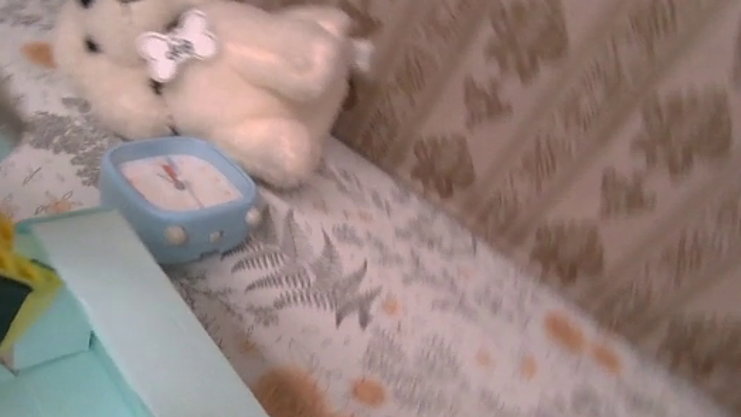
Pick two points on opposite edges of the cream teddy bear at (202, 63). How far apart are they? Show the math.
Physical size: about 22.0 cm
Opposite edges: (59, 17), (338, 108)
Apparent size = sqrt((338 - 59)^2 + (108 - 17)^2) = 293 px
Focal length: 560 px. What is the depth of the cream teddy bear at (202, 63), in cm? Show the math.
Depth = focal length * physical size / apparent size = 560 * 22.0 / 293 = 42.0 cm
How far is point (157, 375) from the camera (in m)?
0.192
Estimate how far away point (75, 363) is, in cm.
28.5
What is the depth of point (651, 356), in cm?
51.6
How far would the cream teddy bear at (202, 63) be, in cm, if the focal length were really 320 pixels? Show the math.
Depth = focal length * physical size / apparent size = 320 * 22.0 / 293 = 24.0 cm
